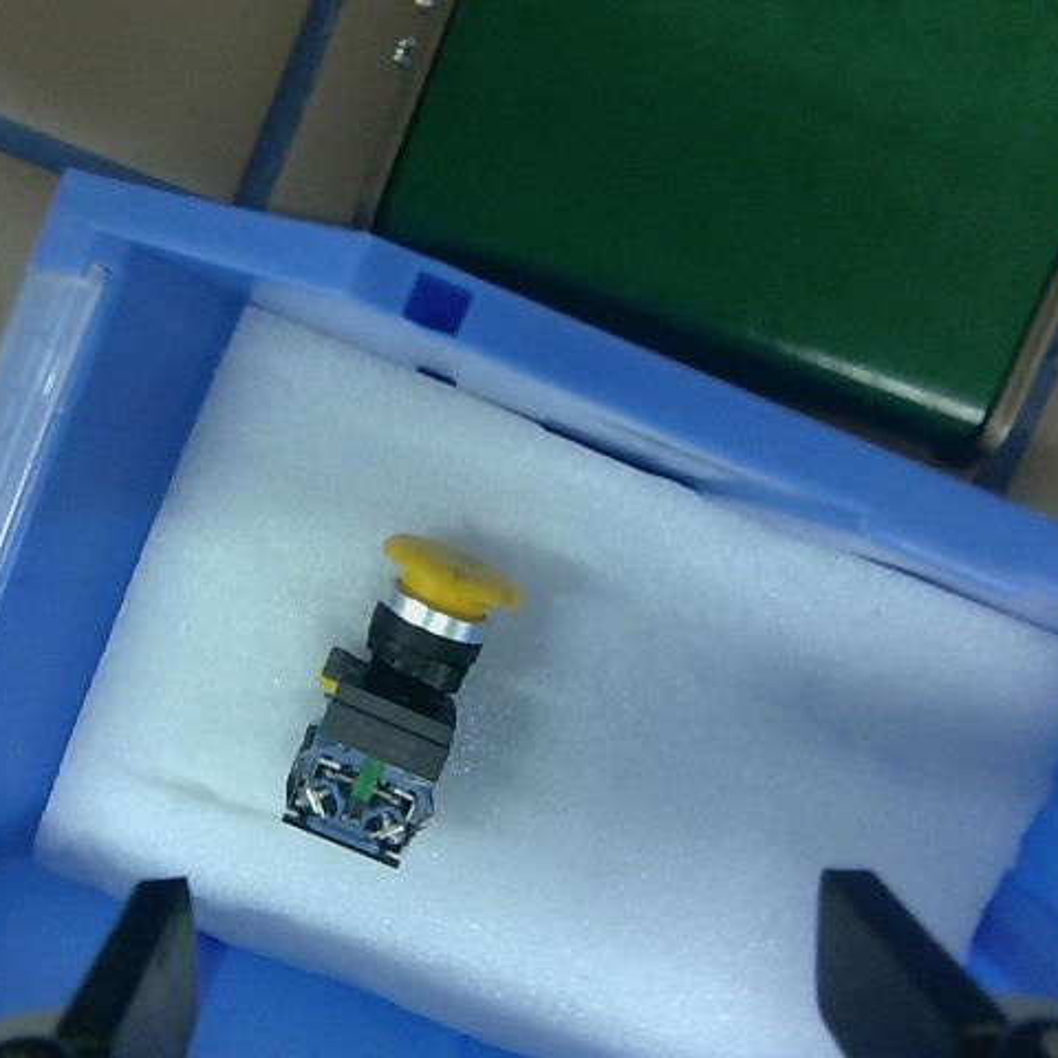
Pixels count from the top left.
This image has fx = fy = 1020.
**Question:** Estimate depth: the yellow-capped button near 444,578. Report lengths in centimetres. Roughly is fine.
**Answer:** Roughly 26 cm.

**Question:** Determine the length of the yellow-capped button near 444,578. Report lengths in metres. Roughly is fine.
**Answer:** Maybe 0.03 m.

